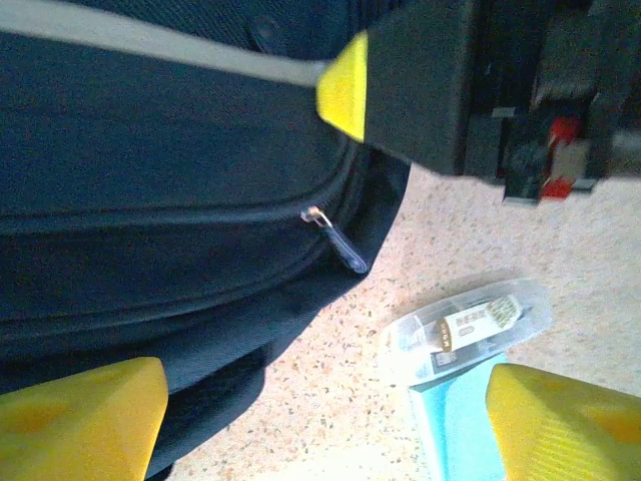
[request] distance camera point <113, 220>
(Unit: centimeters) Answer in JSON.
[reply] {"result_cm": 13.6}
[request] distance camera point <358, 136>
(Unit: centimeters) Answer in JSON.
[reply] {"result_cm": 14.0}
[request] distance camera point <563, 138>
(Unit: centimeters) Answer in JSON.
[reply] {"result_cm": 9.3}
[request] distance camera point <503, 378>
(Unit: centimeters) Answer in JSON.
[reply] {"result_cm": 8.6}
